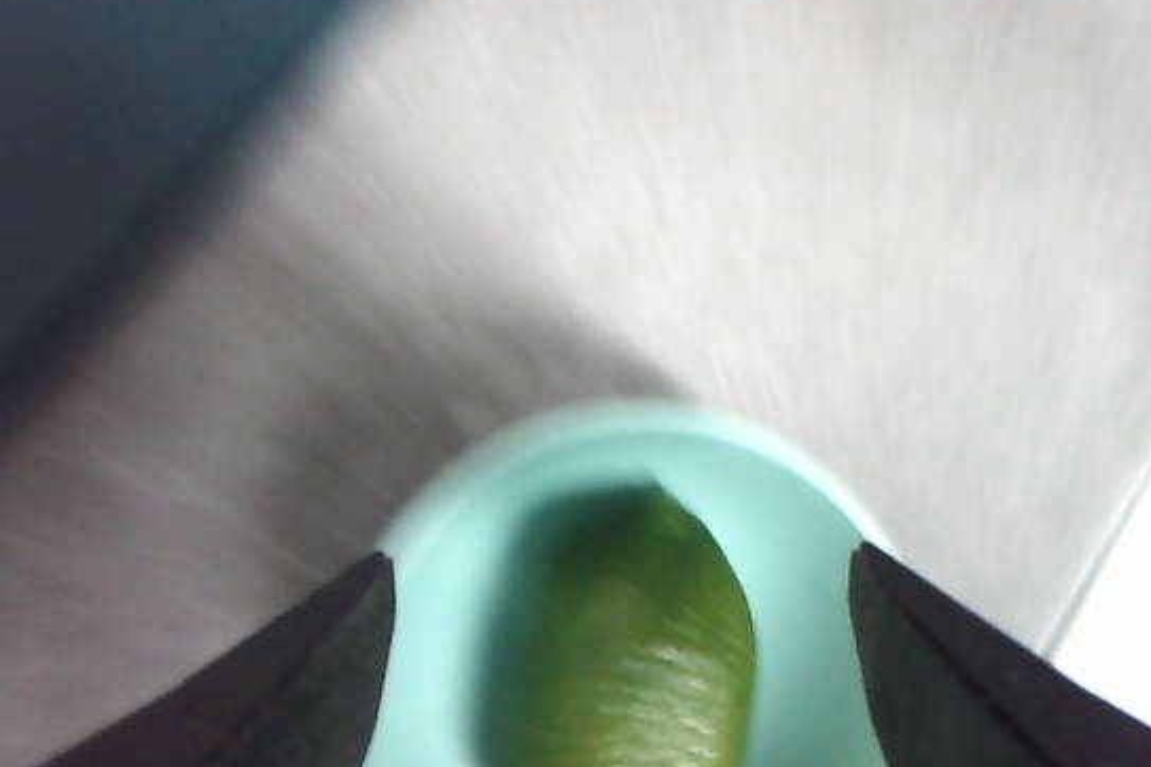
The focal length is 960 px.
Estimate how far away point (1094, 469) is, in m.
0.27
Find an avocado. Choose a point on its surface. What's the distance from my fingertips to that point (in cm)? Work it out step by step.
Where the fingertips would meet: pixel (633, 575), depth: about 12.3 cm
Avocado: pixel (632, 702), depth: about 18.5 cm
Forward = object depth - fingertip depth = 18.5 - 12.3 = 6.2 cm
Right of the fingertips: about 0.0 cm
Down from the fingertips: about 3.9 cm
Total distance = sqrt(forward^2 + right^2 + down^2) = sqrt(6.2^2 + 0.0^2 + 3.9^2) = 7.3 cm
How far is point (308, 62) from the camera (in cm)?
24.1
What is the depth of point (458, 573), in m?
0.22
